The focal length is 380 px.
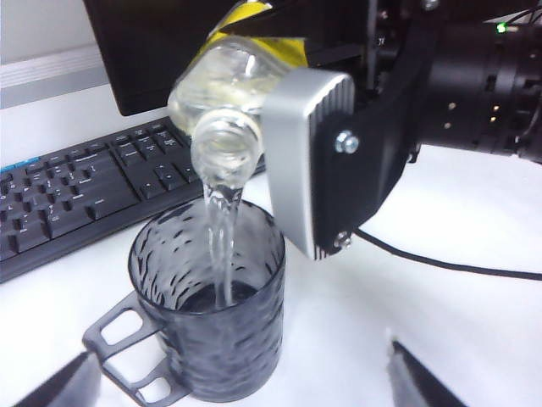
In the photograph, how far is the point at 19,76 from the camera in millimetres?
348

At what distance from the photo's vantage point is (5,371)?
0.793 feet

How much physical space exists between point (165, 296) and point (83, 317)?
8.2 centimetres

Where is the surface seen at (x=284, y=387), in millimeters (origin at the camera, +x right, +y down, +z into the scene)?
(4, 110, 232)

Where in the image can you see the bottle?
(222,85)

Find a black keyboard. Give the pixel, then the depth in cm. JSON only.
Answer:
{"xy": [77, 187], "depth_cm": 34.0}

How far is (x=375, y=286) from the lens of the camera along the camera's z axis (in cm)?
28.6

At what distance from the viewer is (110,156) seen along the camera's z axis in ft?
1.23

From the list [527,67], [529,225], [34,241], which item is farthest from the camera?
[529,225]

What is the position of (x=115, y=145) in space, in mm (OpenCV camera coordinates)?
(-164, -60, 390)

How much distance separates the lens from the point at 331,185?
0.12 m

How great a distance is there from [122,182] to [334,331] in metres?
0.22

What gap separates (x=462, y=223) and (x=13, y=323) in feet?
1.17

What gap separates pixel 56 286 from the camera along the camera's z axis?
29.1 cm

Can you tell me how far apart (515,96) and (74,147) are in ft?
1.27

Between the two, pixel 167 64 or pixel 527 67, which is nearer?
pixel 527 67

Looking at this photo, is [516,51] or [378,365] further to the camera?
[378,365]

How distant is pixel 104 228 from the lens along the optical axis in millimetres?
312

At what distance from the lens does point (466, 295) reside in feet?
0.91
